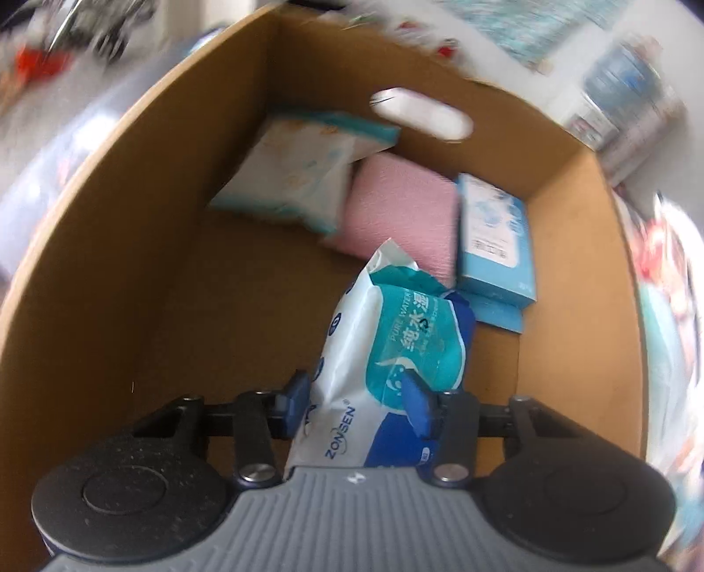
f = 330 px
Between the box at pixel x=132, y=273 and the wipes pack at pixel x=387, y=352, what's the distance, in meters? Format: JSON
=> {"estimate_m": 0.127}
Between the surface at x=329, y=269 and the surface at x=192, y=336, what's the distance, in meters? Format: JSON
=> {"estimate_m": 0.100}
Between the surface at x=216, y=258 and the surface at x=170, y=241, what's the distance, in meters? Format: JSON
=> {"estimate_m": 0.042}
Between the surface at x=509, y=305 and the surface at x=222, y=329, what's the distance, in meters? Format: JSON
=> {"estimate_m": 0.214}
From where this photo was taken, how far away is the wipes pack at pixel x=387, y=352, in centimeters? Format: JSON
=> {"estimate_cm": 14.1}
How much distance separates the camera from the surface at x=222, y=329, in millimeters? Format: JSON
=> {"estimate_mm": 190}
